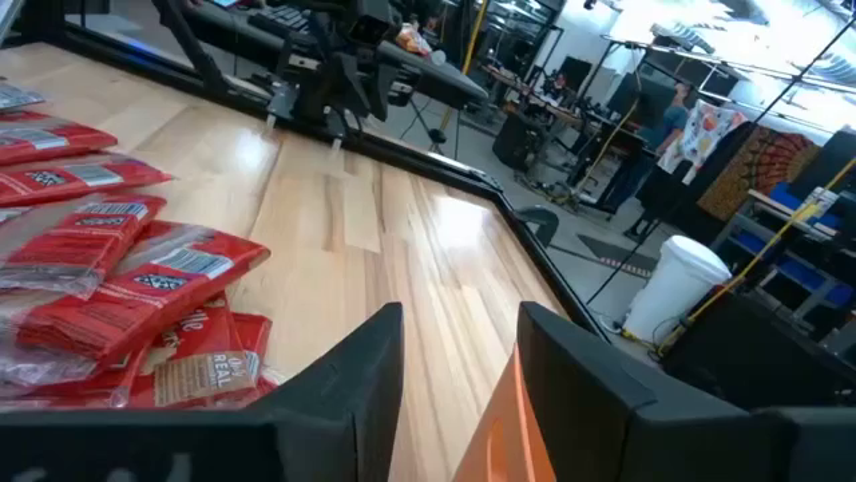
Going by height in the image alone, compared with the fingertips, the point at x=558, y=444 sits lower.
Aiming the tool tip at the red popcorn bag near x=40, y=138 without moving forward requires 30.9 centimetres left and 1.6 centimetres up.
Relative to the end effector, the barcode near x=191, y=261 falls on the left.
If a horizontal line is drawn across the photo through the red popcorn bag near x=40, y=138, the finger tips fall below it.
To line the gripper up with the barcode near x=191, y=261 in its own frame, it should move 15.2 centimetres left and 4.6 centimetres down.
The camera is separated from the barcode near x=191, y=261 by 26.3 centimetres.
